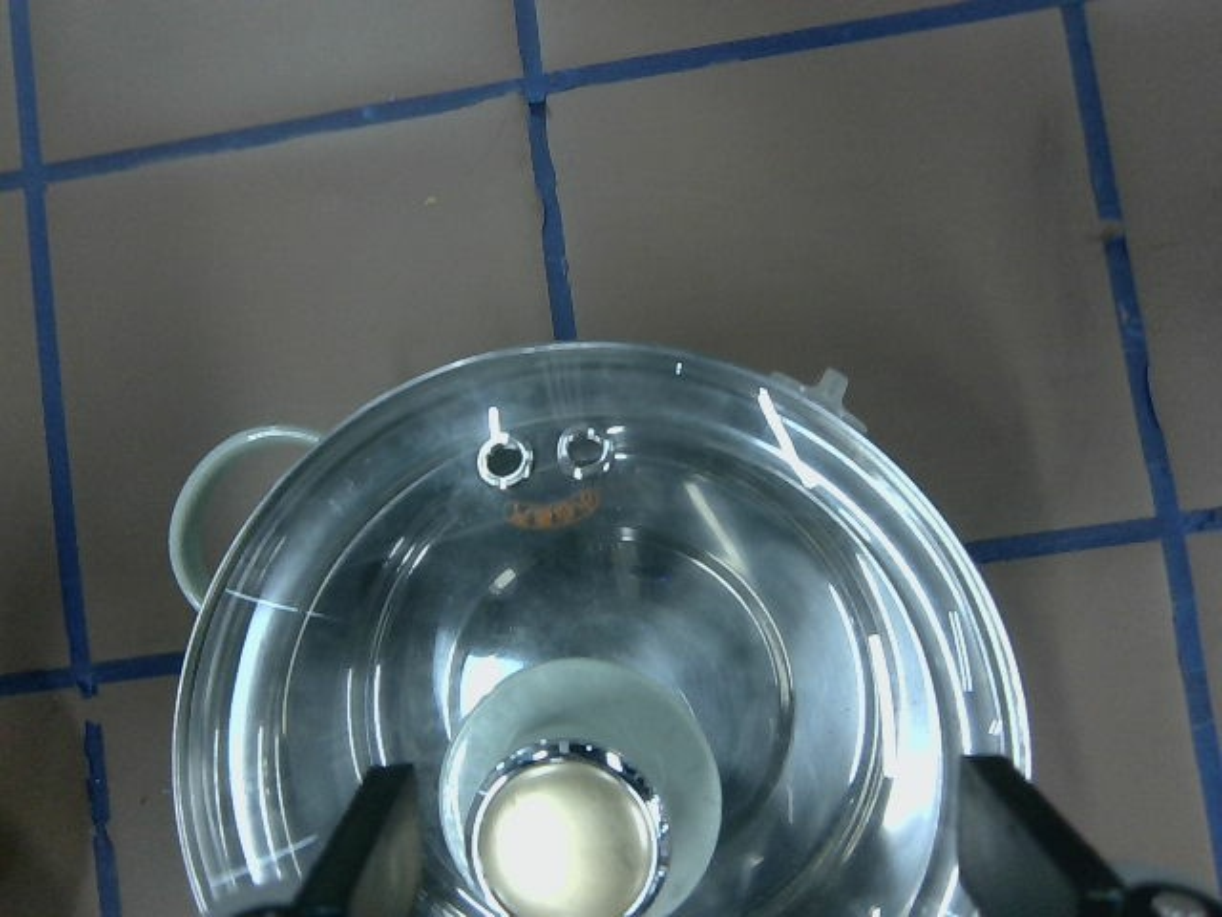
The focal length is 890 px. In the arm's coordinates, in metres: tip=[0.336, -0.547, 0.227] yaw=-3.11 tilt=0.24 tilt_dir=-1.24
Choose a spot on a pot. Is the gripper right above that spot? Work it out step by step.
Pot: at (680, 654)
Where the gripper would land: (682, 717)
Offset right in the picture ≈ -0.002 m
Offset up in the picture ≈ 0.003 m
Picture right, in the arm's axes = (cos(yaw), sin(yaw)) = (cos(-3.11), sin(-3.11)) = (-1.000, -0.032)
Picture up, in the arm's axes = (-sin(yaw), cos(yaw)) = (0.032, -1.000)
Move = offset right * picture right + offset up * picture up = -0.002 * (-1.000, -0.032) + 0.003 * (0.032, -1.000) = (0.002, -0.003) m
Target = tip + move = (0.336, -0.547) + (0.002, -0.003) = (0.338, -0.550) m
Length of the move = sqrt(0.002^2 + (-0.003)^2) = 0.004 m
Lined up (within 0.02 m)? 0.004 < 0.02, so yes
